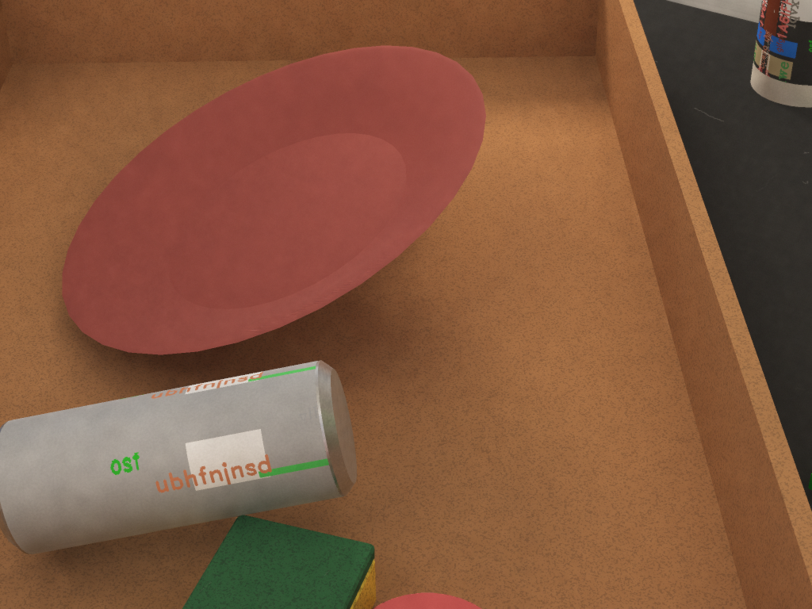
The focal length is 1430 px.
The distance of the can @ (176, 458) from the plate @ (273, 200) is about 231 millimeters.
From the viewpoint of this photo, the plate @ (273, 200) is 732 millimeters away.
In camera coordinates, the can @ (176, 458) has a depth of 530 millimeters.
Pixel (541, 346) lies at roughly 685 millimeters from the camera.
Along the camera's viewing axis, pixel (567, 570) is 565 millimeters out.
